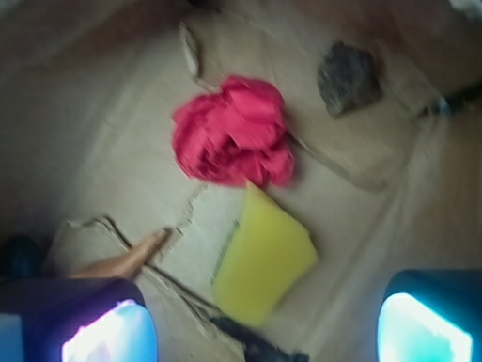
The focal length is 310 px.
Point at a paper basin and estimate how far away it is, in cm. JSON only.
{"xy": [82, 129], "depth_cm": 18.5}
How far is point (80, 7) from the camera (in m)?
0.142
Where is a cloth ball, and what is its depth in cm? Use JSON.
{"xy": [235, 131], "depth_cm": 12.6}
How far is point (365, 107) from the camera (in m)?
0.173
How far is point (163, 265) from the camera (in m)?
0.177
